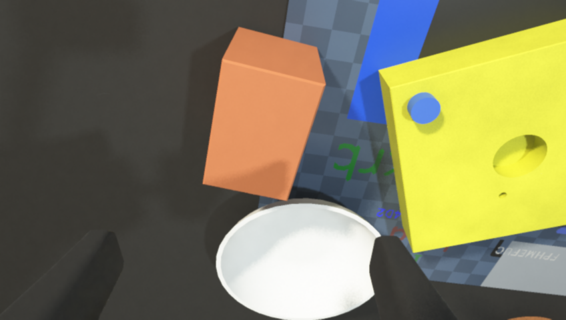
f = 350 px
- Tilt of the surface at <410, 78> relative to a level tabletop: 89 deg
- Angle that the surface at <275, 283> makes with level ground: 44 deg
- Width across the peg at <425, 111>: 0.6 inches
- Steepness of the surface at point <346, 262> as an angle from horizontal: 39 deg
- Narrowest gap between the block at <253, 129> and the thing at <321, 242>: 0.9 inches
